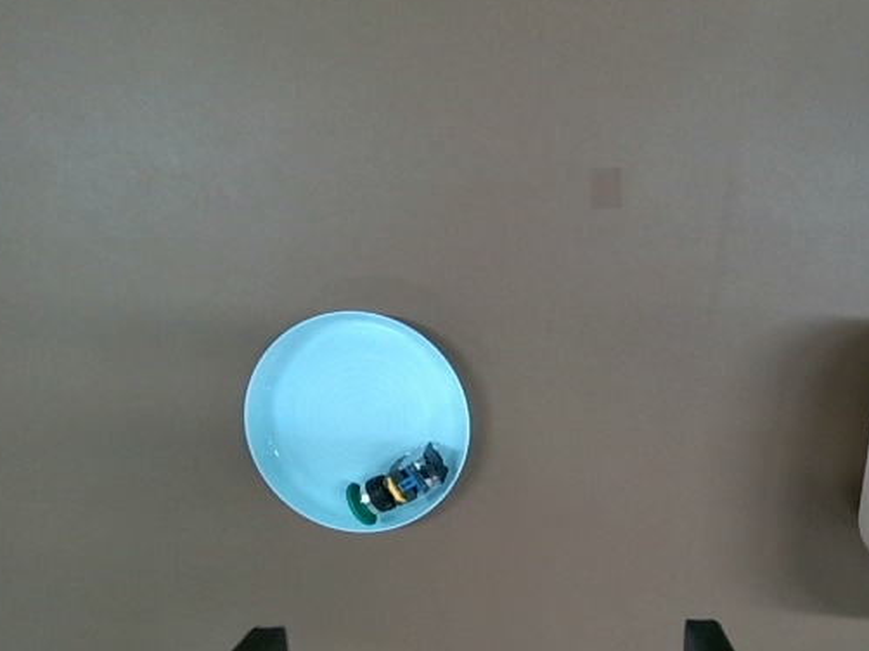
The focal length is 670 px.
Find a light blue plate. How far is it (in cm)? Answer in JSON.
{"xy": [352, 388], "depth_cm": 55.4}
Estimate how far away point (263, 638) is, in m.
0.140
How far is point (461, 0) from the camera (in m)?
0.497
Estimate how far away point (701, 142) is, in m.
0.509
